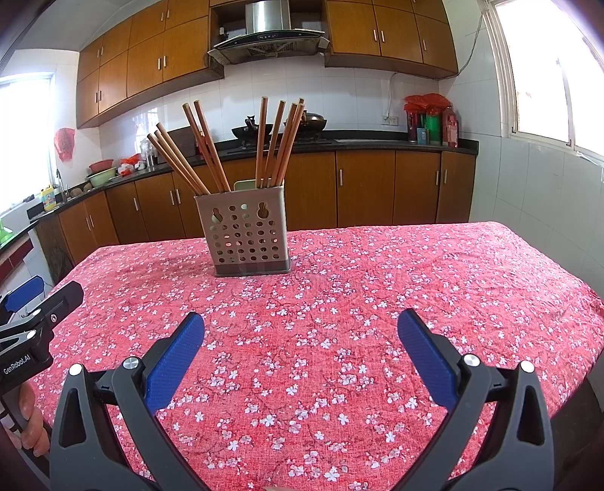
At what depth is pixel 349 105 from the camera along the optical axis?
5.688 feet

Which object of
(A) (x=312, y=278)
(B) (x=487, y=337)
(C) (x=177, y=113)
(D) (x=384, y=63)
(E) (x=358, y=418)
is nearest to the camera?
(E) (x=358, y=418)

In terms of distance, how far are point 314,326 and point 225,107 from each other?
81.39 inches

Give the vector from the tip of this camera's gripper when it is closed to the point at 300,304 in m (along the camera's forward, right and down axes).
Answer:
(0.174, -0.002, 0.042)

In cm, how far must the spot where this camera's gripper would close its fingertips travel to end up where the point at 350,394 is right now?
12.2

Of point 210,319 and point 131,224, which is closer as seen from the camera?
point 210,319

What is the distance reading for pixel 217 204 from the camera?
31.5 cm

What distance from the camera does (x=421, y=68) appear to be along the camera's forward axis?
1328mm

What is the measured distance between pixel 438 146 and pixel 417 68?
31.00 inches

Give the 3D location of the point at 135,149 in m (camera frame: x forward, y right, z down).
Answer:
(1.804, -1.713, -0.993)

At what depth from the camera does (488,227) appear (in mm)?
488

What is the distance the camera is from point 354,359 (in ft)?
0.712

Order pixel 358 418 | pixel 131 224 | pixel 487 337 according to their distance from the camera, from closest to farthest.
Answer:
1. pixel 358 418
2. pixel 487 337
3. pixel 131 224

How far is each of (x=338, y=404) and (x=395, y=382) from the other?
0.060m

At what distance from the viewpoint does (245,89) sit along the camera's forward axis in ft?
5.413

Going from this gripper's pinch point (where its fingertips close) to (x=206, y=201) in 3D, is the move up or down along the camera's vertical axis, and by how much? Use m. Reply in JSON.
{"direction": "up", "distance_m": 0.100}

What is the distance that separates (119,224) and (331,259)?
6.621 ft

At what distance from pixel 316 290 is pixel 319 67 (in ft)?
6.661

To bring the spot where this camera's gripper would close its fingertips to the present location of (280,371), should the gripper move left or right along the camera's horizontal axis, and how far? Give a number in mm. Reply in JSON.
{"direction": "left", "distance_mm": 22}

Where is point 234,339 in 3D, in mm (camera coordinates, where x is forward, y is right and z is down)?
(249, -79, 109)

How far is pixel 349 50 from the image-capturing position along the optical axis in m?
1.221

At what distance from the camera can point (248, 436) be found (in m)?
0.146

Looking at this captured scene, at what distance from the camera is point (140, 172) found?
5.103 ft

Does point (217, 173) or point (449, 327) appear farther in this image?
point (217, 173)

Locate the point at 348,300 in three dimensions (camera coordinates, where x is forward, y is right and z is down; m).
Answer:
(0.302, 0.063, 0.074)

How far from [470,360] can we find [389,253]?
1.189ft
